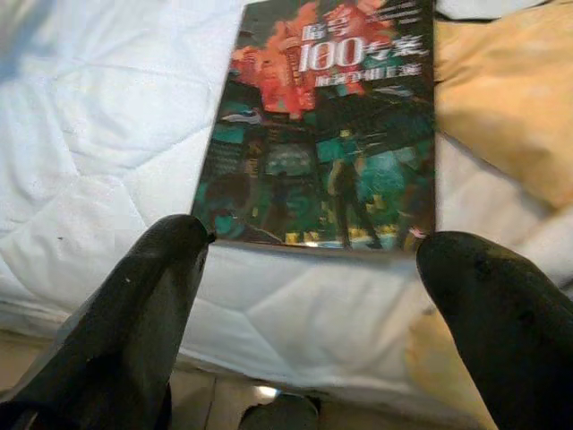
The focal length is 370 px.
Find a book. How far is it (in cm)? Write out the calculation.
Location: (319, 159)
Edge pixels: (213, 125), (433, 125)
Span in the image = 433 - 213 = 220 px
Actual span ~ 13.8 cm
Distance from the camera = focal length * actual span / span in the image = 370 * 13.8 / 220 = 23.2 cm
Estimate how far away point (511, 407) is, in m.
0.071
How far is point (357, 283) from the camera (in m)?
0.214
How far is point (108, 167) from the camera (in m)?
0.253
